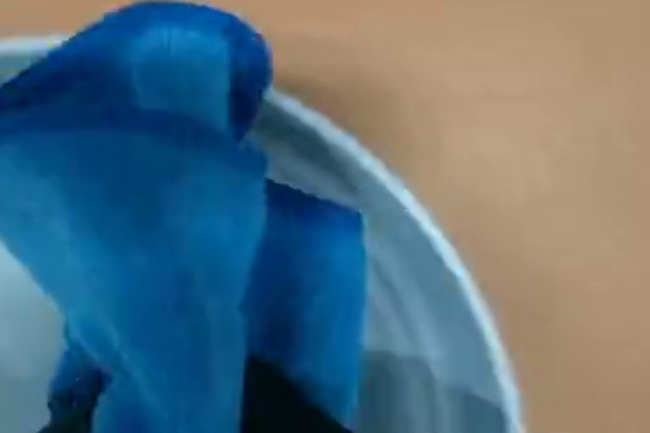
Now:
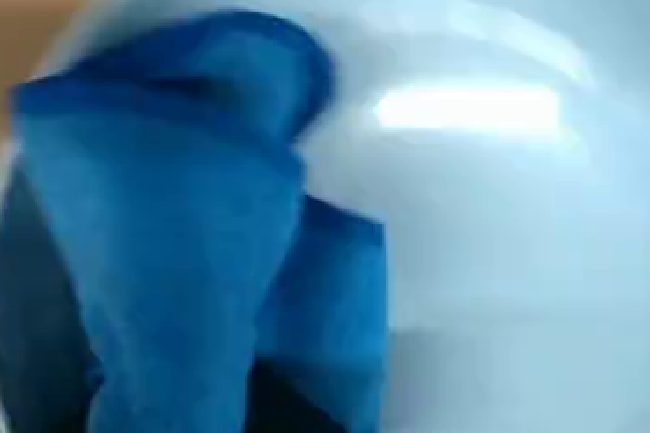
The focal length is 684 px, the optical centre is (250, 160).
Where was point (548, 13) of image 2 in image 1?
hidden
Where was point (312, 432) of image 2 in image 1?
on the gripper
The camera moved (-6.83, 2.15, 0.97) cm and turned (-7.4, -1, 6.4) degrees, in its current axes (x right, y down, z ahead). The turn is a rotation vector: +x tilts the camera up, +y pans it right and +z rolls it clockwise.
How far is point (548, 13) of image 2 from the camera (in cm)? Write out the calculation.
In image 1: hidden, so can't triangulate
Depth by eye ≈ 15.2 cm
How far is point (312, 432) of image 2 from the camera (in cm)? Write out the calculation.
In image 1: it moves with the camera, so can't triangulate
Depth by eye ≈ 10.9 cm
